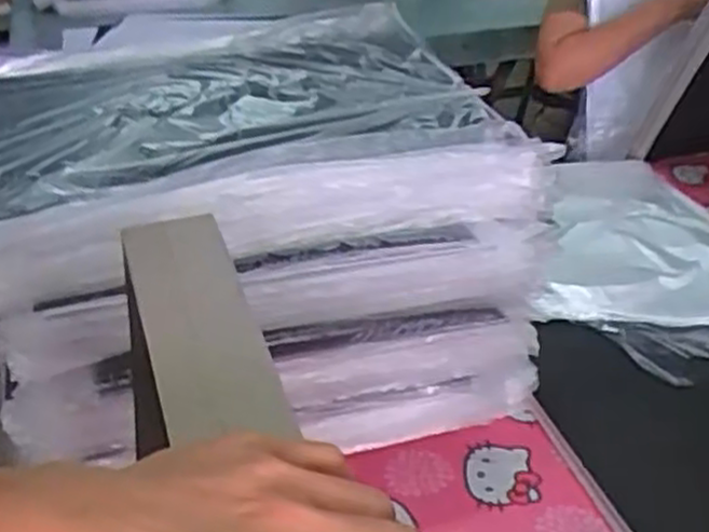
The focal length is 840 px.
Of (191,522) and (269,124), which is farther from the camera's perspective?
(269,124)

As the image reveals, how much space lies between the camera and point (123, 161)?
75.3 cm

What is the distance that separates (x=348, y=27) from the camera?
112.7 cm

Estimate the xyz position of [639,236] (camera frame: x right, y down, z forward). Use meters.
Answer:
(0.415, -0.042, 1.243)

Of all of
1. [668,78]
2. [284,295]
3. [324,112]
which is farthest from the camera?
[668,78]

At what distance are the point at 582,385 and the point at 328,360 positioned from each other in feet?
1.226

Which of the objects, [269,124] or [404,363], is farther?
[269,124]

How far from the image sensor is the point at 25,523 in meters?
0.258

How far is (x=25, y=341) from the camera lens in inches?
26.47

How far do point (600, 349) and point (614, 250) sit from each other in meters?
0.264

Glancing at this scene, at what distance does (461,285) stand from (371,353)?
0.100 metres

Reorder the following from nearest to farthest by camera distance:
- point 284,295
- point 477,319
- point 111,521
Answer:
1. point 111,521
2. point 284,295
3. point 477,319

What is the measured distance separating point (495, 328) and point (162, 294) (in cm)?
43.8

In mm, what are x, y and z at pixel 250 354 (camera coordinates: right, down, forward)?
(-47, 40, 377)

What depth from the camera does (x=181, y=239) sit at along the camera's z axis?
0.471m

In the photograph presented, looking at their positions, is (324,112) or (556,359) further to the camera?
(556,359)

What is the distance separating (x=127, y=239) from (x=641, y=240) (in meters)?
0.930

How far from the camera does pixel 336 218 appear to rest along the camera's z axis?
2.400 ft

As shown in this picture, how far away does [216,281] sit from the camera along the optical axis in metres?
0.435

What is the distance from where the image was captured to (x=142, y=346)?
39.2 cm

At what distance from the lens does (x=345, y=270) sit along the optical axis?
2.356 ft

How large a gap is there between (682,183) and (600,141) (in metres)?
0.198

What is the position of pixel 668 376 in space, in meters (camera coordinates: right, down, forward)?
(0.358, 0.126, 0.966)
